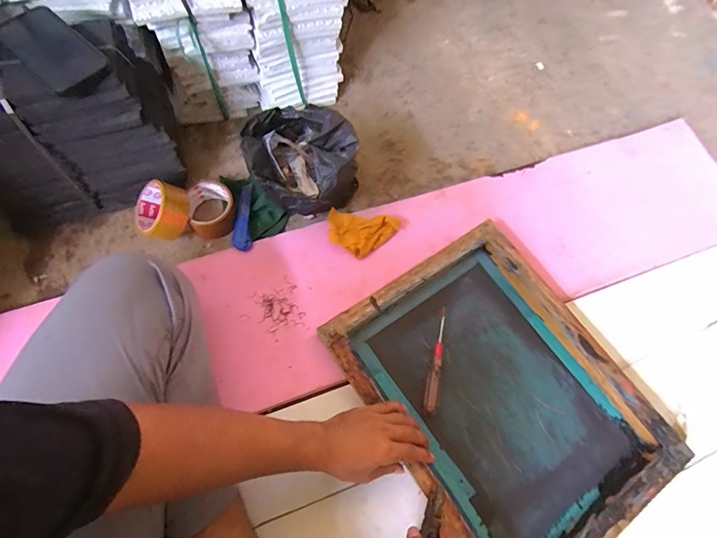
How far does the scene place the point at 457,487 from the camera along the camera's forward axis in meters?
0.542

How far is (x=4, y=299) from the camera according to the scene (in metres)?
0.609

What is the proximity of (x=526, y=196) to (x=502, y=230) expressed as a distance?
10.0 centimetres

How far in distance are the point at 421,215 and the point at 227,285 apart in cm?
35.4

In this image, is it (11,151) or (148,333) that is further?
(11,151)

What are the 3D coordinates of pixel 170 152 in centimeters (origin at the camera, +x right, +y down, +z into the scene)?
(-29.9, -18.6, 62.4)

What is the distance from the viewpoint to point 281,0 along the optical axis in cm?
60.0

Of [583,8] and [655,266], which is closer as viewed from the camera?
[655,266]

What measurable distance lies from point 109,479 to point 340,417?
0.946 ft

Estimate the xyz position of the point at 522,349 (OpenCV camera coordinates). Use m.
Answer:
(0.262, 0.128, 0.622)

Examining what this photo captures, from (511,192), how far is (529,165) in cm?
7.9

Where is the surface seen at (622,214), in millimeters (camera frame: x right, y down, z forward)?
(496, -103, 733)

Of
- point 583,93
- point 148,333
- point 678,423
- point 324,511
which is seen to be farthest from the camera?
point 583,93

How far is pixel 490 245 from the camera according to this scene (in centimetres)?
67.0

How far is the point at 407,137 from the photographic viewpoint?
2.597 ft

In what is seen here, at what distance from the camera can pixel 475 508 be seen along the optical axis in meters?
0.540

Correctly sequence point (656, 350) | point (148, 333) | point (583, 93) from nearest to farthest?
1. point (148, 333)
2. point (656, 350)
3. point (583, 93)

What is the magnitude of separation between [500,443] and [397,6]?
930 millimetres

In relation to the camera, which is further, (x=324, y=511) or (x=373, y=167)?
(x=373, y=167)

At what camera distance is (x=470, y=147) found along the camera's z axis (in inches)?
31.16

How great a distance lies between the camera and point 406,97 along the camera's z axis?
82.5cm

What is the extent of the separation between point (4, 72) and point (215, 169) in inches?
12.04

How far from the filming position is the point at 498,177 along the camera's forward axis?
748 millimetres
